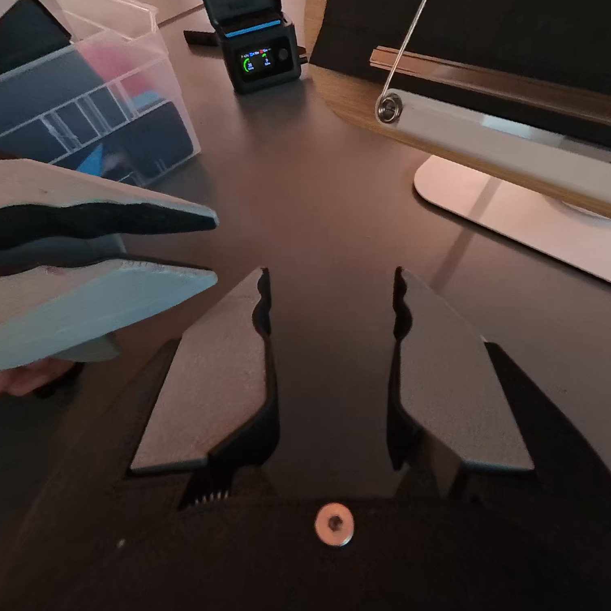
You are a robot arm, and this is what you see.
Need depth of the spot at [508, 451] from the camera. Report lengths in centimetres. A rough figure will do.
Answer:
6 centimetres.
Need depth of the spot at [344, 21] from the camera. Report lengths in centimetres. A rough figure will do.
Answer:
16 centimetres.
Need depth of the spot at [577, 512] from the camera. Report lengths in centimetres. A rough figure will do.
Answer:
5 centimetres.
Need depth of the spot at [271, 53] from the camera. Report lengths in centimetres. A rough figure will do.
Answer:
33 centimetres.
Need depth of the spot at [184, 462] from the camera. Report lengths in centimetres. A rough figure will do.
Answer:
6 centimetres.
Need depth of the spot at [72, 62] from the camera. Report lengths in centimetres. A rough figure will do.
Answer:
21 centimetres.
